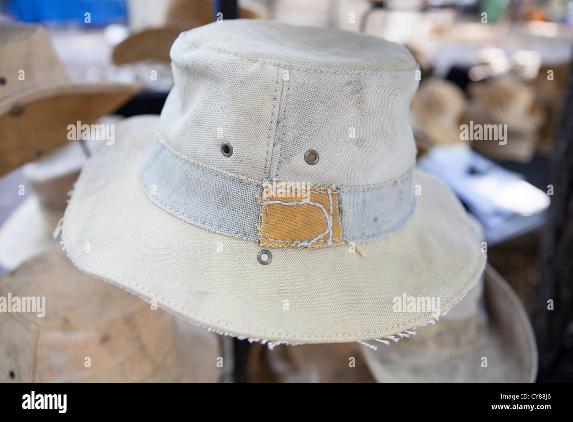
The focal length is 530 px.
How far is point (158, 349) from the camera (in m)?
0.547
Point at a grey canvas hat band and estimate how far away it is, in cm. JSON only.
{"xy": [242, 196], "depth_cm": 37.9}
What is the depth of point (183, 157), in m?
0.396
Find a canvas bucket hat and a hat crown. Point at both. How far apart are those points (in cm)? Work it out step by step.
Canvas bucket hat: pixel (276, 192), depth ~ 37.3 cm
Hat crown: pixel (290, 102), depth ~ 35.9 cm
Difference across the image ~ 6.0 cm
Depth difference = 37.3 - 35.9 = 1.4 cm
Total distance = sqrt(difference across the image**2 + depth difference**2) = sqrt(6.0**2 + 1.4**2) = 6.2 cm
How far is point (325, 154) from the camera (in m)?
0.373
